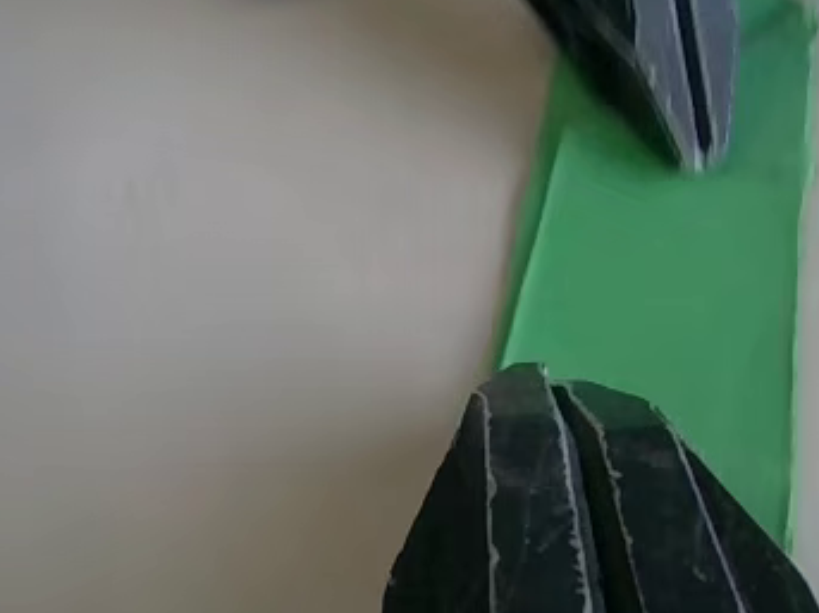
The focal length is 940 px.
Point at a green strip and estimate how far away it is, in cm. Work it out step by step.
Pixel: (653, 273)
Edge pixels: (517, 243), (798, 256)
Apparent span = sqrt((798 - 517)**2 + (256 - 243)**2) = 281 px
Actual span ~ 3.7 cm
Distance = focal length * actual span / apparent span = 940 * 3.7 / 281 = 12.4 cm
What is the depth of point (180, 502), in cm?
10.3
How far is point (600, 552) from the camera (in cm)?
6.6
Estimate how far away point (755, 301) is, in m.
0.118
